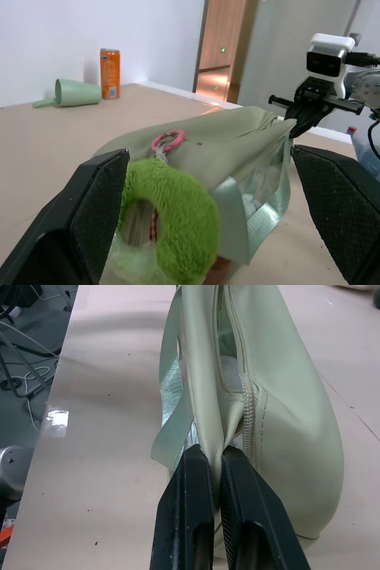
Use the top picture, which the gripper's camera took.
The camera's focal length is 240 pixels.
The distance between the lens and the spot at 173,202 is 0.109 m.
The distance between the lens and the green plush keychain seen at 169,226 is 0.106 m.
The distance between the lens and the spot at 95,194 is 0.069 m.
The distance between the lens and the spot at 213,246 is 0.104 m.
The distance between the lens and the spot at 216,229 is 0.108 m.
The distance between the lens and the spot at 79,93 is 0.589 m.
